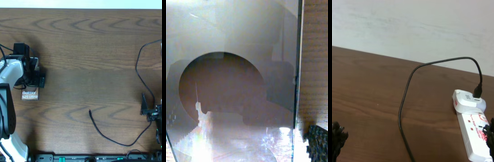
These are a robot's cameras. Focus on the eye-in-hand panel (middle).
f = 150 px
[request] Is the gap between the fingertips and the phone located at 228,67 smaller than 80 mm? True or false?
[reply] True.
